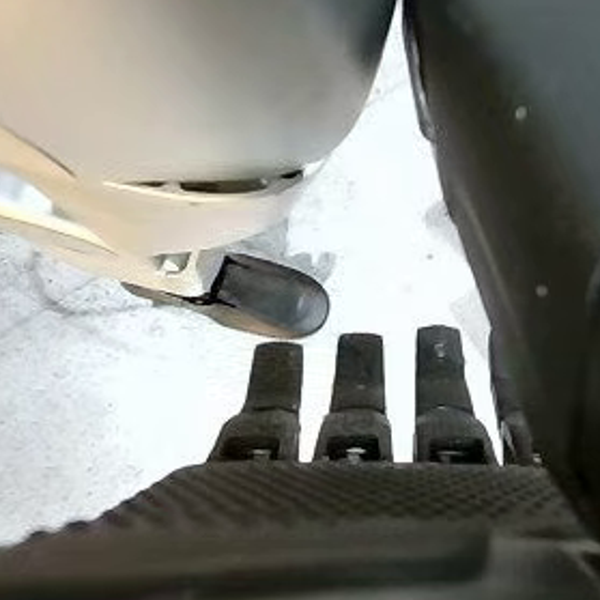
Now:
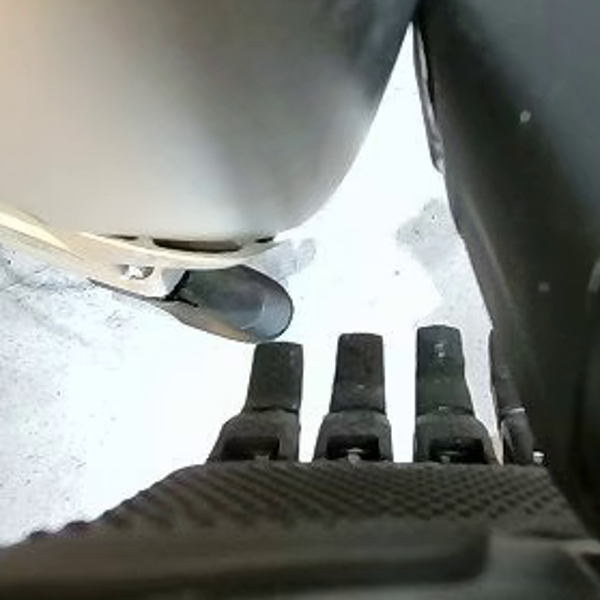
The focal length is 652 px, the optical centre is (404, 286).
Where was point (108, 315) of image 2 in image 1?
[150, 324]
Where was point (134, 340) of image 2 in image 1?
[177, 347]
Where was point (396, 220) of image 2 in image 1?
[423, 203]
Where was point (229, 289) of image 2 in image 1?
[265, 287]
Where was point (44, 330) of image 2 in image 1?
[90, 344]
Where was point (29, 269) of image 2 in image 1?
[70, 286]
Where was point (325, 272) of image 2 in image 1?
[358, 261]
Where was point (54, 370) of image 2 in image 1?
[104, 383]
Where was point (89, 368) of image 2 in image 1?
[137, 378]
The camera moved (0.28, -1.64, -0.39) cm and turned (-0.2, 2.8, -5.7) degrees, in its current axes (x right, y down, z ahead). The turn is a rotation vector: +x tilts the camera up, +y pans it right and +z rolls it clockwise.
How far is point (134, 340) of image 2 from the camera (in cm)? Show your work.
Same point in image 1: (177, 347)
Lens distortion: small
Without the rotation = (177, 347) rotated by (0.2, -2.8, 5.7) degrees = (136, 321)
Parallax in y = 321 − 340 = -19 px
Pixels from centre = 321 − 286 = 35 px
Depth = (focal length × move down − pixels from centre × move ahead) / parallax = (652 × (-1.64) − 35 × (-0.39)) / (-19) = (-1069.28 − (-13.65)) / (-19) = -1055.63 / (-19) = 55.6 cm
